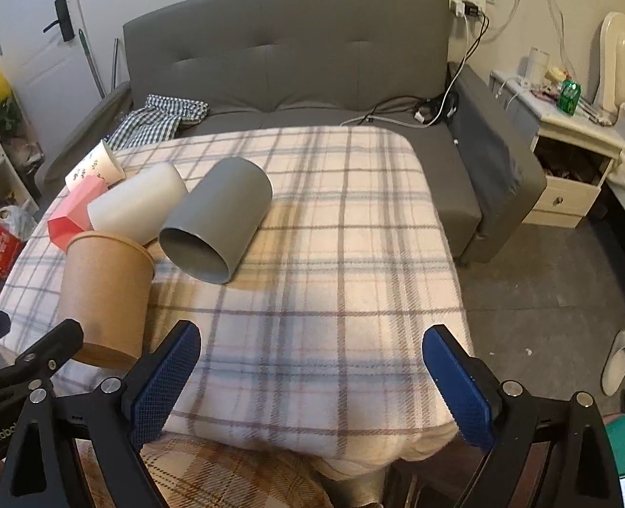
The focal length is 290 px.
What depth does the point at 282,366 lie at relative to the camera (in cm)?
20.3

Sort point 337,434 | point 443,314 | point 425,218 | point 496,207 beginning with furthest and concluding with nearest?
point 496,207, point 425,218, point 443,314, point 337,434

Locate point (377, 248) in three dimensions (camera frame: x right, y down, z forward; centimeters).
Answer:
(6.0, -0.5, 26.7)

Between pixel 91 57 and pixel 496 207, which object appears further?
pixel 91 57

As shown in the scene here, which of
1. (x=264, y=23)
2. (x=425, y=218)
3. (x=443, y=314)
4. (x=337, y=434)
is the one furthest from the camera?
(x=264, y=23)

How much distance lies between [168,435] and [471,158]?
0.800m

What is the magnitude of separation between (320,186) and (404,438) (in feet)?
0.868

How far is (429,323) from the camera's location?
0.711 feet

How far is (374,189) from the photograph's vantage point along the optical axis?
0.319 metres

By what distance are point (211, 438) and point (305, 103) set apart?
3.101 ft

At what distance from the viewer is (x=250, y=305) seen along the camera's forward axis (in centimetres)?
23.8

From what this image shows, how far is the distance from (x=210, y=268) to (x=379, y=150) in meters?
0.259

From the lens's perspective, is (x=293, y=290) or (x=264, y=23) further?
(x=264, y=23)

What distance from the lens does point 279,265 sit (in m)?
0.262

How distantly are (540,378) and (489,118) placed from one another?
712 millimetres

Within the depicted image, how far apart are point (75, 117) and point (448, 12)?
1.798 metres

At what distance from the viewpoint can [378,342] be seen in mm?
211

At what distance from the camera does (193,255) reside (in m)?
0.262

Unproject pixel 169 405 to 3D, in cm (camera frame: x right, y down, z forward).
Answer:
(-4.7, 5.0, 7.9)

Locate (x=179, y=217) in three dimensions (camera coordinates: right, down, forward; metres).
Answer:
(-0.103, -0.027, 0.211)

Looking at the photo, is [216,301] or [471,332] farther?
[471,332]

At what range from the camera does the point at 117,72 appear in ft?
2.900

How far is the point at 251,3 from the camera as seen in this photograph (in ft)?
2.144
